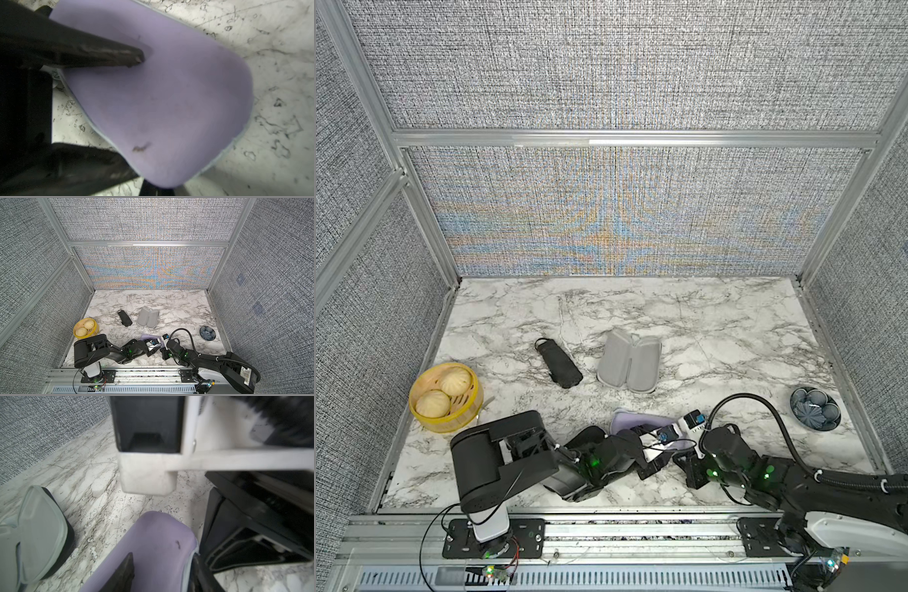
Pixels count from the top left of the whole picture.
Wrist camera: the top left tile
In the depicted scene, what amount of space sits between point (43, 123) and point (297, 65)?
0.577 feet

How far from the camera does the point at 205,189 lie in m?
0.089

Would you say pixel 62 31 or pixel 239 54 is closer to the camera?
pixel 62 31

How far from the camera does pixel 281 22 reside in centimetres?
8.9

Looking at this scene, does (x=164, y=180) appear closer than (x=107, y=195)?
Yes

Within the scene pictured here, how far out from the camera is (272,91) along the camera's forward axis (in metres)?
0.085

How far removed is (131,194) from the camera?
0.109 m

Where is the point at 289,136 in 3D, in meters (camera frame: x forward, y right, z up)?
(0.077, 0.080, -0.021)

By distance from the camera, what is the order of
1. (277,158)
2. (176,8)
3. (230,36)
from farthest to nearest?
(176,8) > (230,36) > (277,158)

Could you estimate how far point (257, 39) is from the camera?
0.094 m

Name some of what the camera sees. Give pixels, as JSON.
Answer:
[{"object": "lavender case", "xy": [192, 94]}]

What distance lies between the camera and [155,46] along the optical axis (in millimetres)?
97

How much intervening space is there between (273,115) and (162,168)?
7.6cm

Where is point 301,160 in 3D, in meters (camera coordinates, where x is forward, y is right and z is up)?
(0.074, 0.082, -0.033)

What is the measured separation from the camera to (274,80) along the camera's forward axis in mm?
85

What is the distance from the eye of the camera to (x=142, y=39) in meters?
0.100

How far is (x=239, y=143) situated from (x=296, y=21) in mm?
87
